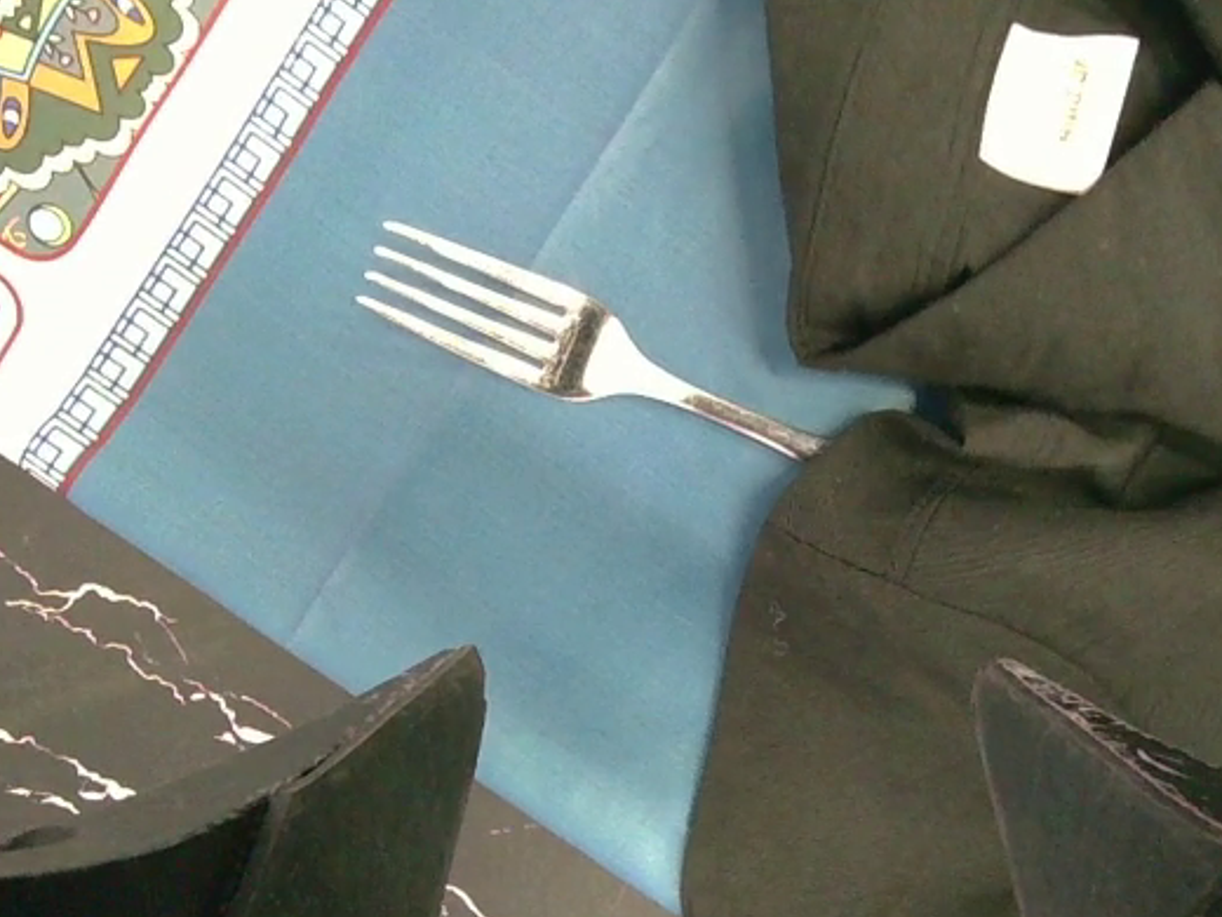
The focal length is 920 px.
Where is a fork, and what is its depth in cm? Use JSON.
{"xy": [553, 344], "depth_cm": 23.1}
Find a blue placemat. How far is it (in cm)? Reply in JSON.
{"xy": [459, 520], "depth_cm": 23.8}
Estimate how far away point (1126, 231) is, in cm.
18.2
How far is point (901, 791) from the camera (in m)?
0.233
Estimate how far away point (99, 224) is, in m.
0.229
